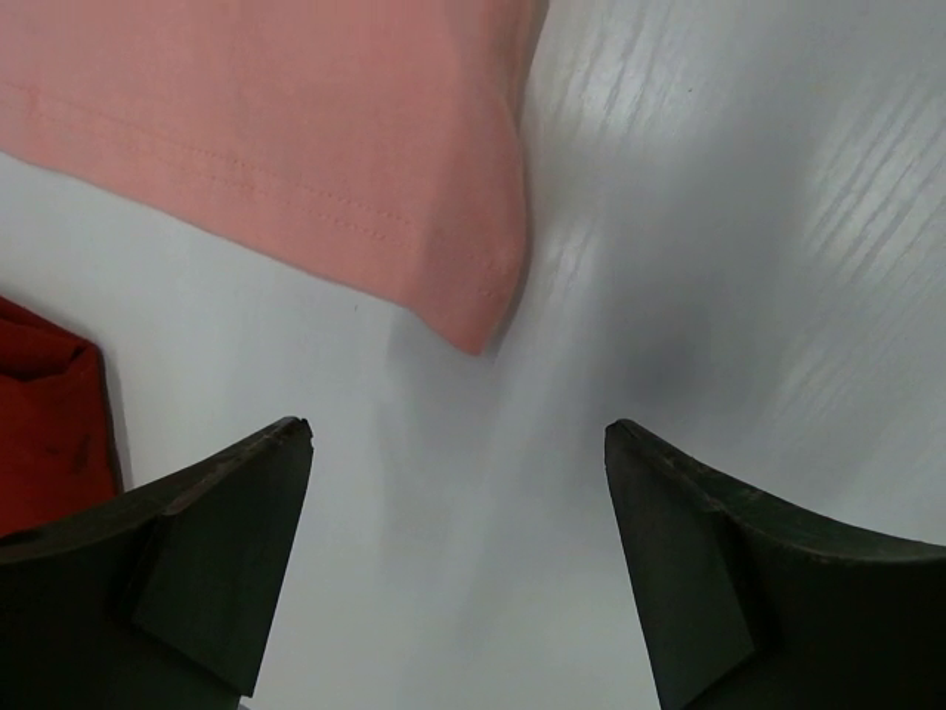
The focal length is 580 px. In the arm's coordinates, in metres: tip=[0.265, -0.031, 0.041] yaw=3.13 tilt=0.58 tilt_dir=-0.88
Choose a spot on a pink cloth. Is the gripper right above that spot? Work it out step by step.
Pink cloth: at (336, 136)
Spot straight below the gripper: (493, 379)
Gap right in the image ≈ -0.041 m
Gap up in the image ≈ 0.068 m
Image right, in the arm's axes = (cos(yaw), sin(yaw)) = (cos(3.13), sin(3.13)) = (-1.000, 0.012)
Image up, in the arm's axes = (-sin(yaw), cos(yaw)) = (-0.012, -1.000)
Move = gap right × image right + gap up × image up = -0.041 × (-1.000, 0.012) + 0.068 × (-0.012, -1.000) = (0.040, -0.068) m
Target = tip + move = (0.265, -0.031) + (0.040, -0.068) = (0.305, -0.099) m
Distance to move = √(0.040² + (-0.068)²) = 0.079 m
Lined up (within 0.02 m)? 0.079 ≥ 0.02, so no
